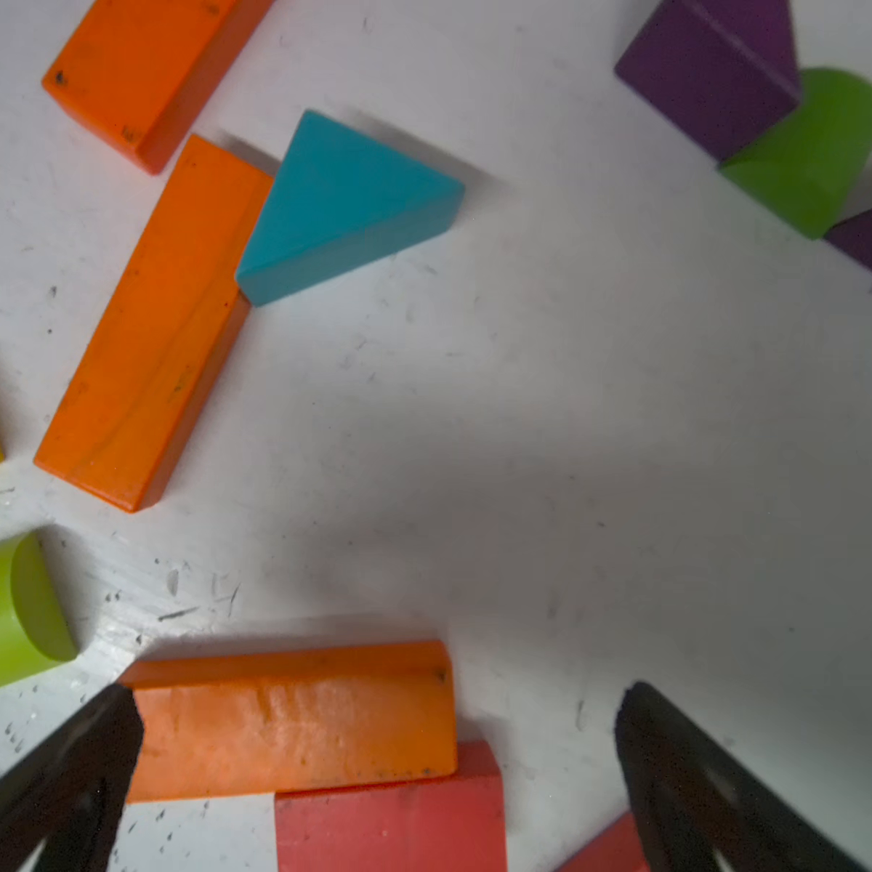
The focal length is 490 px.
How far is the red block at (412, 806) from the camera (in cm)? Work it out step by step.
True size ≈ 6.1 cm
Edges: (274, 806), (503, 806)
Size in the image = 503 − 274 = 229 px
Depth = focal length × true size ÷ size in the image = 490 × 6.1 ÷ 229 = 13.1 cm
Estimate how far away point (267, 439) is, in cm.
14.1
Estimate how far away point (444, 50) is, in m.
0.143
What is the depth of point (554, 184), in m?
0.145
